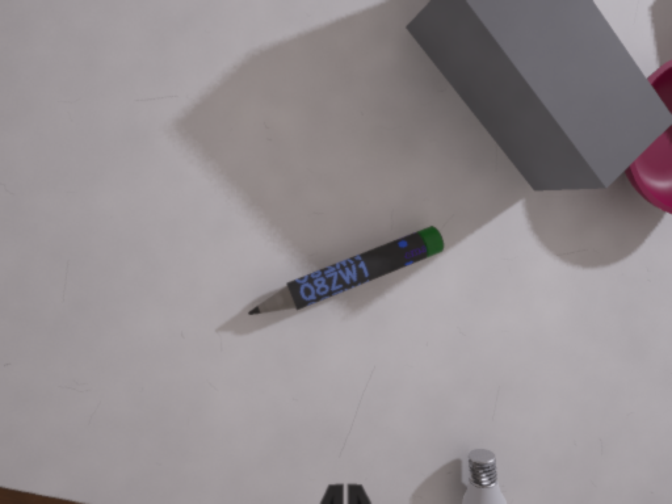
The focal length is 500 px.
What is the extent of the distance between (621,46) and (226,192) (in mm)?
177

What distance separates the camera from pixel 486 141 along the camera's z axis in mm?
249

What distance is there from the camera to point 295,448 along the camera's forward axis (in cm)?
24.6

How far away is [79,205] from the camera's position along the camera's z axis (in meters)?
0.22

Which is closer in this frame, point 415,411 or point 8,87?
point 8,87

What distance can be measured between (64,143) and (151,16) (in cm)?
6.6

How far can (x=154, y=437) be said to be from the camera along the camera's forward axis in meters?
0.23

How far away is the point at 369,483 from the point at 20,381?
0.566 feet

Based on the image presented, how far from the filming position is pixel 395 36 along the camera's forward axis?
23.5cm

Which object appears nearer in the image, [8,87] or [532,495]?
[8,87]

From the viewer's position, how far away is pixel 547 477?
27.5cm

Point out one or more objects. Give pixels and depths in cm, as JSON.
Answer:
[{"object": "bulb", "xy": [483, 479], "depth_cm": 24.8}, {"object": "block", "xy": [546, 85], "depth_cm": 19.6}, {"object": "marker", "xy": [353, 272], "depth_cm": 22.9}]

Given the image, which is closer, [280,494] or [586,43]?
[586,43]

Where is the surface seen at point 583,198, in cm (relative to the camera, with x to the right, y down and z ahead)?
(13.1, -2.8, 26.2)

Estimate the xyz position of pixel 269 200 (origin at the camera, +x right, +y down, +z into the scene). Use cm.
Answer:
(-3.1, -2.4, 23.2)

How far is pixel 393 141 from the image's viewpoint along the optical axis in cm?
24.0

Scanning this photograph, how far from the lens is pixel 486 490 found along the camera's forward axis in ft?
0.81

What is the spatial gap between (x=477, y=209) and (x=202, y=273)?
139mm
